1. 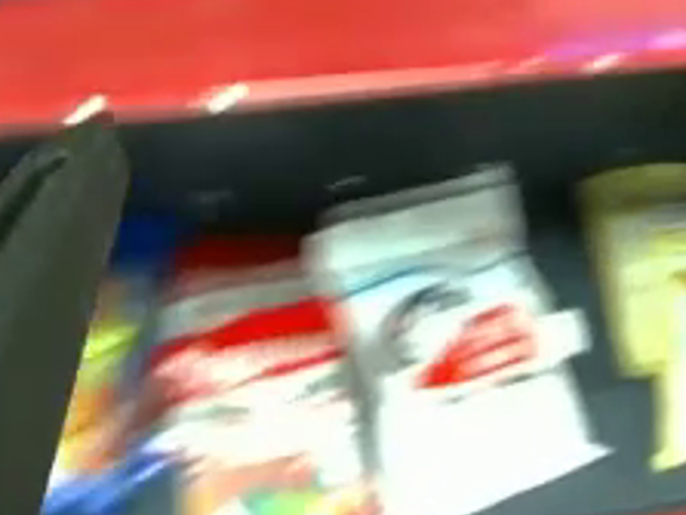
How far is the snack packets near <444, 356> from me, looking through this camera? around 25.9 in
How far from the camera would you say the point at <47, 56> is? around 12.6 in
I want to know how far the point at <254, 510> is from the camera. around 24.7 in
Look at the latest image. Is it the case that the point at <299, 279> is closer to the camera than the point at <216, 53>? no
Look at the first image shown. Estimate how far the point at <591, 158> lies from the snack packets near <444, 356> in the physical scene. around 9.0 in
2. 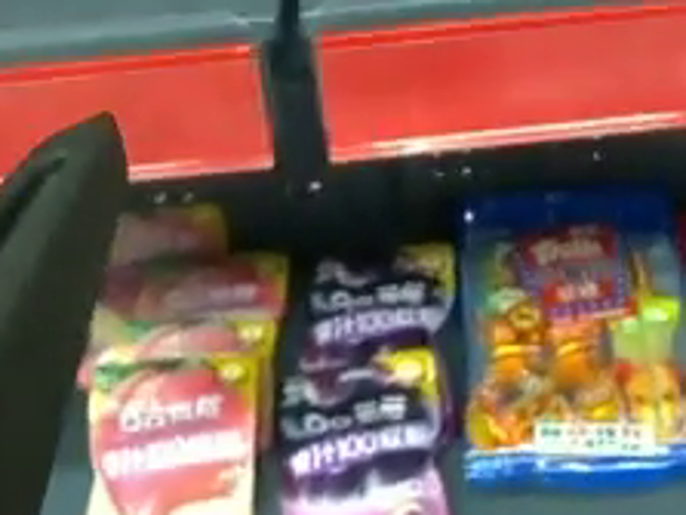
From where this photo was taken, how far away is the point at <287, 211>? around 30.4 in
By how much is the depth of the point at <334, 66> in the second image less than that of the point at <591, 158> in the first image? 18.7 in
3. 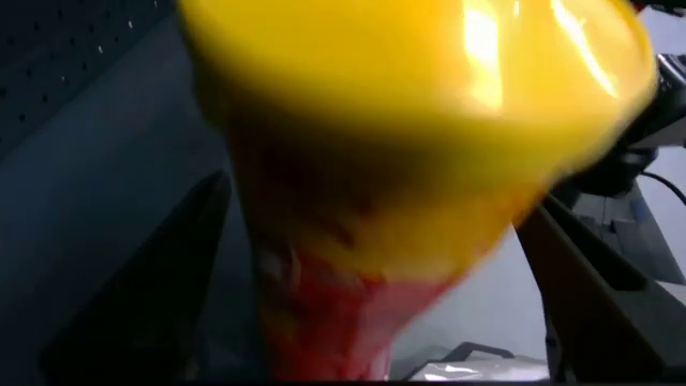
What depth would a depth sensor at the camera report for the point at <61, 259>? around 8.7 in
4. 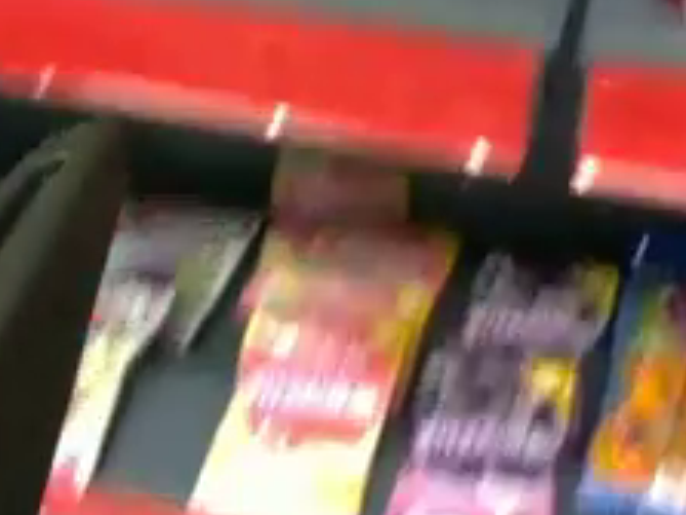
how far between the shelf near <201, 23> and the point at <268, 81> around 1.2 in
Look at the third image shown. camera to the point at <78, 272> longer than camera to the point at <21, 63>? no
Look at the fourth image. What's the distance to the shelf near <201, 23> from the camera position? around 13.9 in
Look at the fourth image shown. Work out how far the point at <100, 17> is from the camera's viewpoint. around 14.4 in
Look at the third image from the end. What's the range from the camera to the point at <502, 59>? around 11.9 in
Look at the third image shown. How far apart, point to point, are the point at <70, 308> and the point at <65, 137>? around 5.9 in
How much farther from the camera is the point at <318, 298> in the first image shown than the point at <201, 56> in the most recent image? 13.4 in
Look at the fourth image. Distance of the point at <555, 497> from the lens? around 25.3 in
